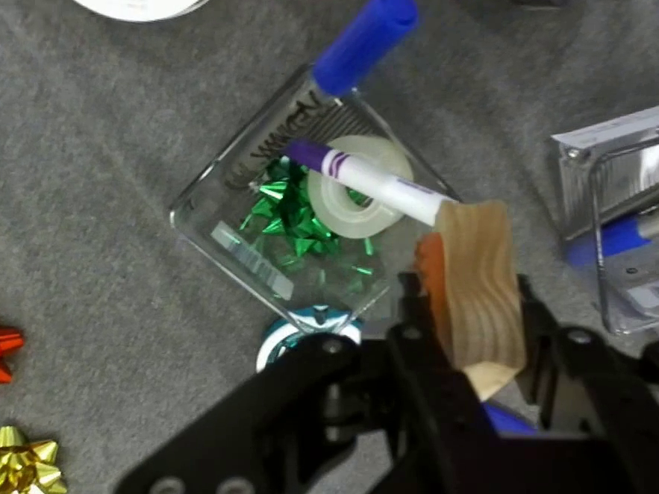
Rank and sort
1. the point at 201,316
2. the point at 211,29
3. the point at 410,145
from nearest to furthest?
the point at 211,29 < the point at 410,145 < the point at 201,316

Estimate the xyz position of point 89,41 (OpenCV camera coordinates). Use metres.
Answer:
(-0.122, -0.105, 0.292)

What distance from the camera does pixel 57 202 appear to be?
1.075ft

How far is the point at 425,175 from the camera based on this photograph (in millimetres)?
316

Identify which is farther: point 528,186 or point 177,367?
point 177,367

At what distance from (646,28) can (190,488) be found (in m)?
0.320

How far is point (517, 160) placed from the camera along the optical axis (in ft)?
1.036

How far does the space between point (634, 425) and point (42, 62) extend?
1.031 feet

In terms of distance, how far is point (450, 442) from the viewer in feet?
0.274

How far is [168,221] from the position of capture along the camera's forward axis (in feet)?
1.090

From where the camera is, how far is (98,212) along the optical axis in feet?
1.084

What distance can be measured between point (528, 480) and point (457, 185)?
0.260m

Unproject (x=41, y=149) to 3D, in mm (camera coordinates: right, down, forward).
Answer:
(-158, -54, 315)

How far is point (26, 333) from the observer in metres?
0.364

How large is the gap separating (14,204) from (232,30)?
0.161m

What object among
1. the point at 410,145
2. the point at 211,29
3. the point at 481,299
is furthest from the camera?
the point at 410,145

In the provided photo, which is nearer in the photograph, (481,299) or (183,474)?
(183,474)

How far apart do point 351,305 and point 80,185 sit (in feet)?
0.574

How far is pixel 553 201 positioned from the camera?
1.070ft

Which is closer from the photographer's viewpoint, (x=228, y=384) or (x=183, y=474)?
(x=183, y=474)

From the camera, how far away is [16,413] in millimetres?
389

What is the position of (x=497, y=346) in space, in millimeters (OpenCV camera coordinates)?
(44, 26, 141)

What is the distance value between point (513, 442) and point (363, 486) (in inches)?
14.37
